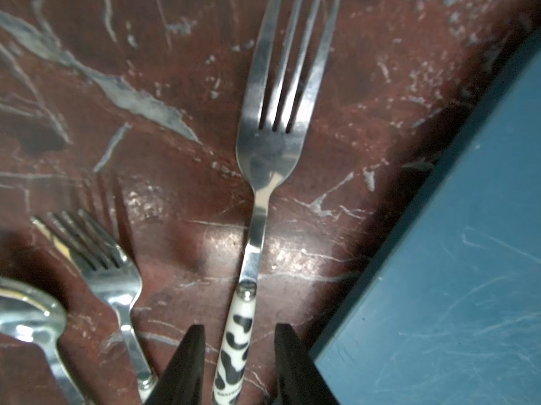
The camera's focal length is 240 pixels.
* **pre-approach end effector alignment for the fork at column 269, row 141 (centimetres; count left and up as positive):** [-1.0, 6.7]
